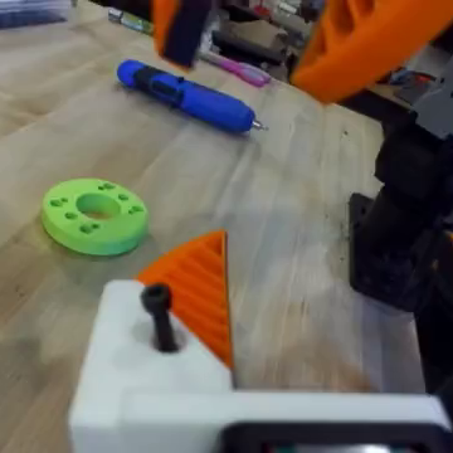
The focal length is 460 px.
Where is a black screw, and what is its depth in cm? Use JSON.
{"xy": [160, 315], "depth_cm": 14.8}
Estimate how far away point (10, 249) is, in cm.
35.0
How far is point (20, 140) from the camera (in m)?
0.469
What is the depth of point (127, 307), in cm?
16.2
